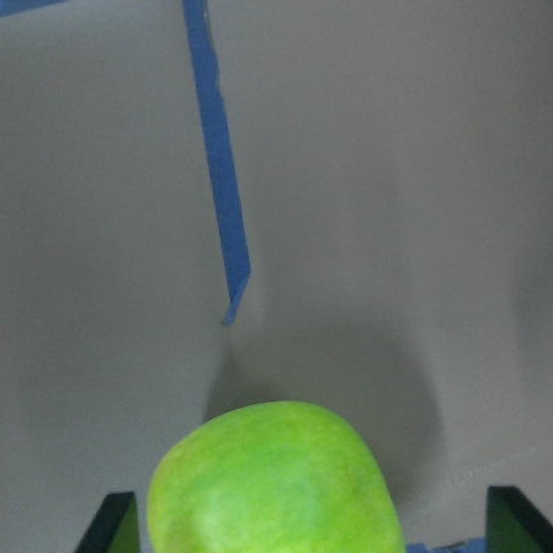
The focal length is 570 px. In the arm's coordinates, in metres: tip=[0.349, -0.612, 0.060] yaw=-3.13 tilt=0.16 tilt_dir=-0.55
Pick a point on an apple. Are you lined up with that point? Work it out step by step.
Apple: pixel (270, 499)
Spot straight below the gripper: (312, 487)
Offset right in the picture ≈ -0.012 m
Offset up in the picture ≈ -0.002 m
Picture right, in the arm's axes = (cos(yaw), sin(yaw)) = (cos(-3.13), sin(-3.13)) = (-1.000, -0.012)
Picture up, in the arm's axes = (-sin(yaw), cos(yaw)) = (0.012, -1.000)
Move = offset right * picture right + offset up * picture up = -0.012 * (-1.000, -0.012) + (-0.002) * (0.012, -1.000) = (0.012, 0.002) m
New position = tip + move = (0.349, -0.612) + (0.012, 0.002) = (0.361, -0.610) m
Length of the move = sqrt(0.012^2 + 0.002^2) = 0.012 m
Lined up (within 0.02 m)? 0.012 < 0.02, so yes
